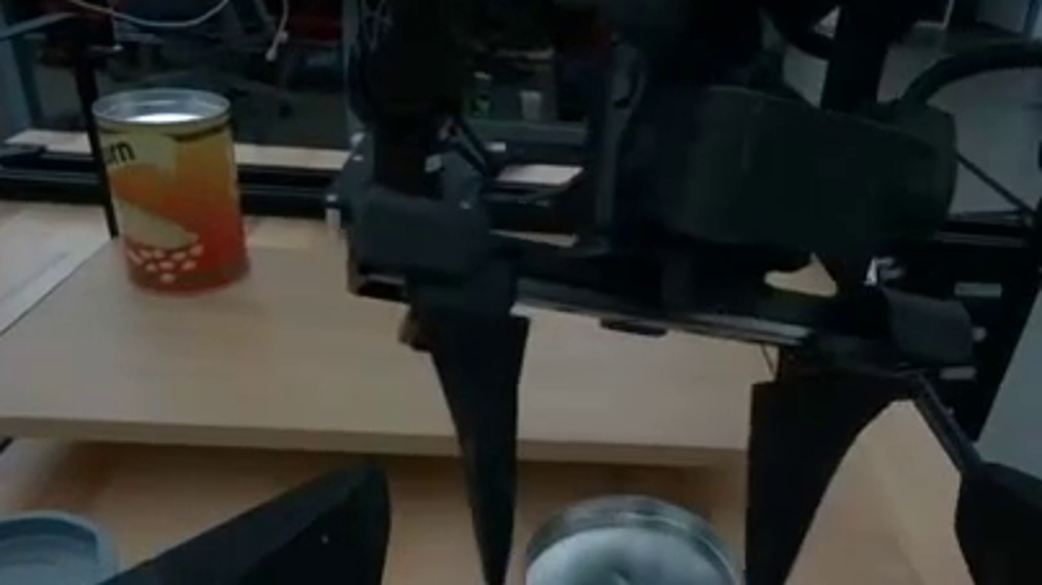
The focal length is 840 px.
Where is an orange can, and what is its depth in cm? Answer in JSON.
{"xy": [163, 124], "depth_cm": 42.2}
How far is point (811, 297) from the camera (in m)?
0.258
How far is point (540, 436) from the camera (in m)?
0.389
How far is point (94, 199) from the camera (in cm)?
67.7
